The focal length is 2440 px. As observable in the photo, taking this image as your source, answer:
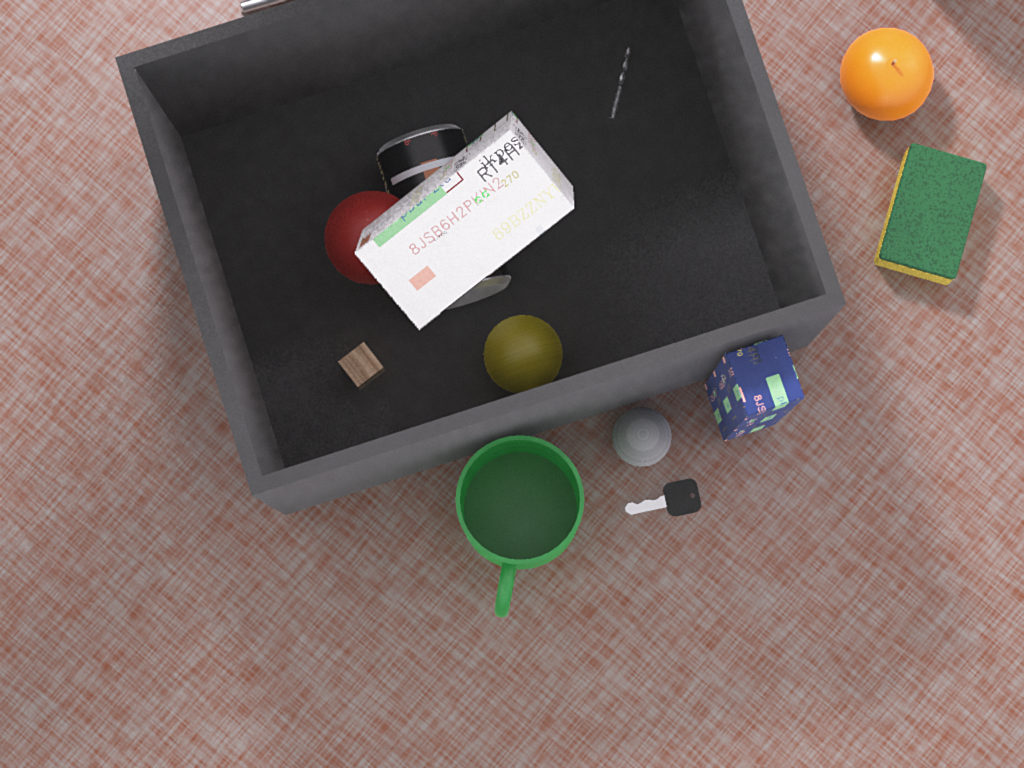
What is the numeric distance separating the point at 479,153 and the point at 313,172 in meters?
0.24

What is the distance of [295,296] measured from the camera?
1.79m

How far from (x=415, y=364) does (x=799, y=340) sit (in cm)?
28.1

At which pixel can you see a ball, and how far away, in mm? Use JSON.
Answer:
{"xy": [522, 353], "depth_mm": 1725}

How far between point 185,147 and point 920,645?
0.65 meters

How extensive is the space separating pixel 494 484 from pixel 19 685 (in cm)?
37.2

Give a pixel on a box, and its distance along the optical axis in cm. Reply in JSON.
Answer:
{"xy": [465, 220], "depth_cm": 160.5}

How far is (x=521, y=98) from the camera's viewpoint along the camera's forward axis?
70.96 inches

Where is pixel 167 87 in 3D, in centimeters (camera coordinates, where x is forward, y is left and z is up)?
(165.8, 23.4, 20.2)

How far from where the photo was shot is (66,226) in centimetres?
179.7

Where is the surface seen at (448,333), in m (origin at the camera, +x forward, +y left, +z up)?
(1.784, 0.046, 0.037)

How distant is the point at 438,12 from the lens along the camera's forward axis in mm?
1690

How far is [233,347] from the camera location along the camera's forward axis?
1.66 meters

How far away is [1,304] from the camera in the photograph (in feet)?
5.88

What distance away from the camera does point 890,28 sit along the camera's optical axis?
5.789 ft

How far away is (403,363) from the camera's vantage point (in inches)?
70.13
